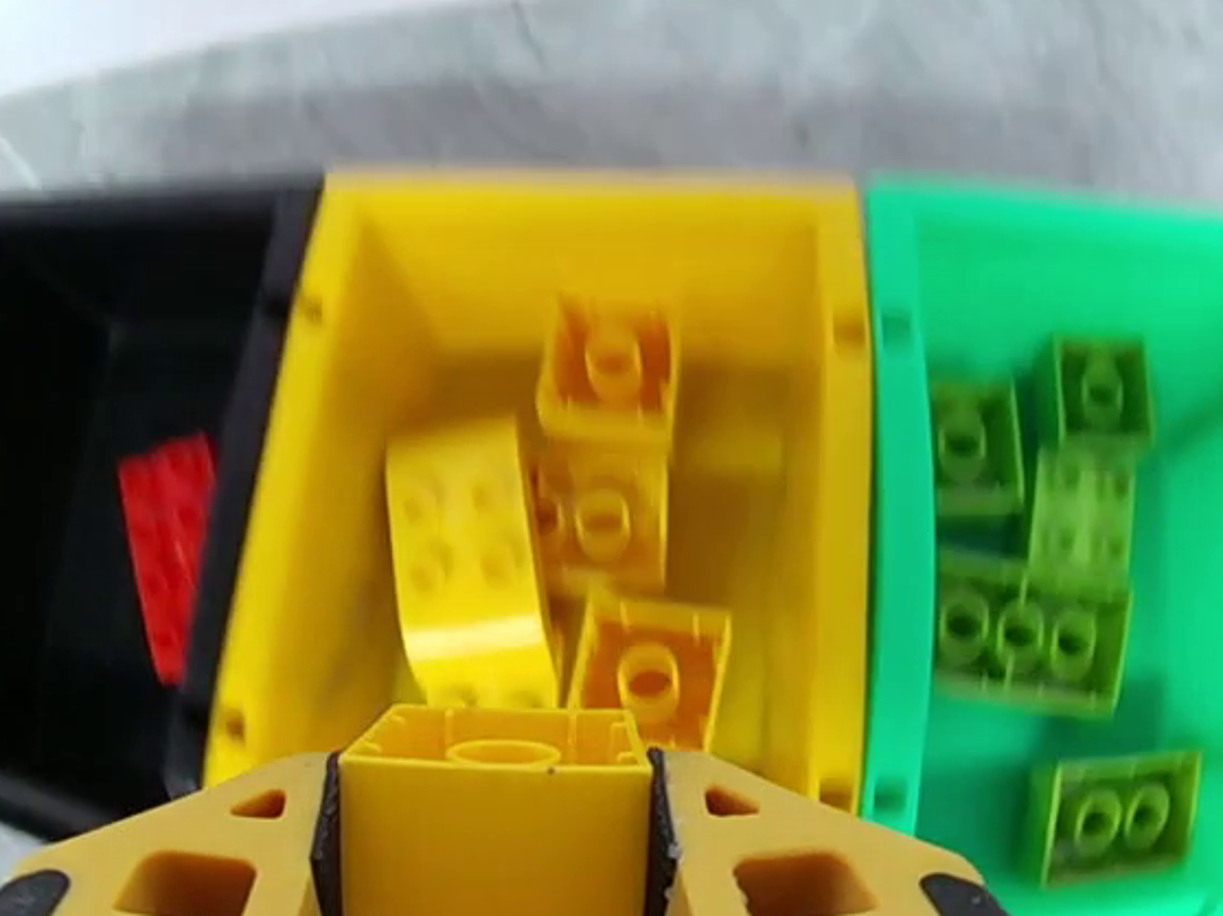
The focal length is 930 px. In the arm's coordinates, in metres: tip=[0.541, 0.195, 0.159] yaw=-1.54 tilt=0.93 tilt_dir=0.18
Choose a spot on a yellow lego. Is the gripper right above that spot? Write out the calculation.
Yellow lego: pixel (496, 814)
Where the gripper would land: (506, 798)
Error right in the image ≈ 0.002 m
Error up in the image ≈ -0.001 m
Image right, in the arm's axes = (cos(yaw), sin(yaw)) = (cos(-1.54), sin(-1.54)) = (0.031, -1.000)
Image up, in the arm's axes = (-sin(yaw), cos(yaw)) = (1.000, 0.031)
Move = error right × image right + error up × image up = 0.002 × (0.031, -1.000) + (-0.001) × (1.000, 0.031) = (-0.001, -0.002) m
Goal = tip + move = (0.541, 0.195) + (-0.001, -0.002) = (0.540, 0.193) m
Length of the move = √((-0.001)² + (-0.002)²) = 0.002 m
Lined up (within 0.02 m)? 0.002 < 0.02, so yes
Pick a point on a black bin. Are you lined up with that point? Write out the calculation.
Black bin: pixel (14, 432)
Where the gripper would land: (506, 798)
Error right in the image ≈ -0.171 m
Error up in the image ≈ 0.089 m
Image right, in the arm's axes = (cos(yaw), sin(yaw)) = (cos(-1.54), sin(-1.54)) = (0.031, -1.000)
Image up, in the arm's axes = (-sin(yaw), cos(yaw)) = (1.000, 0.031)
Move = error right × image right + error up × image up = -0.171 × (0.031, -1.000) + 0.089 × (1.000, 0.031) = (0.084, 0.174) m
Goal = tip + move = (0.541, 0.195) + (0.084, 0.174) = (0.625, 0.369) m
Length of the move = √(0.084² + 0.174²) = 0.193 m
Lined up (within 0.02 m)? 0.193 ≥ 0.02, so no
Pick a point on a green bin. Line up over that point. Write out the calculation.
Green bin: pixel (1121, 277)
Where the gripper would land: (506, 798)
Error right in the image ≈ 0.133 m
Error up in the image ≈ 0.093 m
Image right, in the arm's axes = (cos(yaw), sin(yaw)) = (cos(-1.54), sin(-1.54)) = (0.031, -1.000)
Image up, in the arm's axes = (-sin(yaw), cos(yaw)) = (1.000, 0.031)
Move = error right × image right + error up × image up = 0.133 × (0.031, -1.000) + 0.093 × (1.000, 0.031) = (0.097, -0.130) m
Goal = tip + move = (0.541, 0.195) + (0.097, -0.130) = (0.638, 0.065) m
Length of the move = √(0.097² + (-0.130)²) = 0.162 m
Lined up before the move (within 0.02 m)? 0.162 ≥ 0.02, so no
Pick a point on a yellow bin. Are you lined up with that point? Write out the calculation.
Yellow bin: pixel (463, 266)
Where the gripper would land: (506, 798)
Error right in the image ≈ -0.025 m
Error up in the image ≈ 0.116 m
Image right, in the arm's axes = (cos(yaw), sin(yaw)) = (cos(-1.54), sin(-1.54)) = (0.031, -1.000)
Image up, in the arm's axes = (-sin(yaw), cos(yaw)) = (1.000, 0.031)
Move = error right × image right + error up × image up = -0.025 × (0.031, -1.000) + 0.116 × (1.000, 0.031) = (0.115, 0.029) m
Goal = tip + move = (0.541, 0.195) + (0.115, 0.029) = (0.656, 0.224) m
Length of the move = √(0.115² + 0.029²) = 0.119 m
Lined up (within 0.02 m)? 0.119 ≥ 0.02, so no
